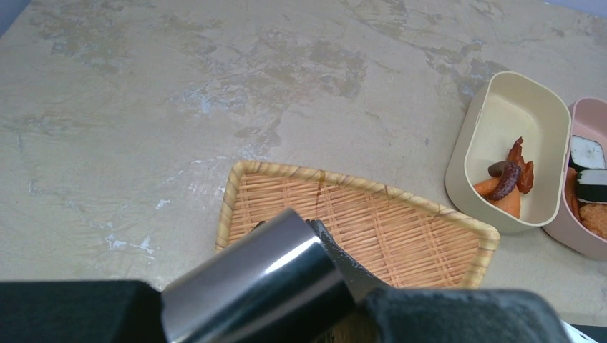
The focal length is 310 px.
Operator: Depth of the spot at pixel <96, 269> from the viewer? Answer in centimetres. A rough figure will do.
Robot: 25 centimetres
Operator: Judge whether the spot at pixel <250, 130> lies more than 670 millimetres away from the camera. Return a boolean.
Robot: False
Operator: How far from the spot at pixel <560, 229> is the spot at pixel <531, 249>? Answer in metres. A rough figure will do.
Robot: 0.03 metres
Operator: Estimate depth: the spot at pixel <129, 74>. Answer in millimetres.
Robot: 328 millimetres
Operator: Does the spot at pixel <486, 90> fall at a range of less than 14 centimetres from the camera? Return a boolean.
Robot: False
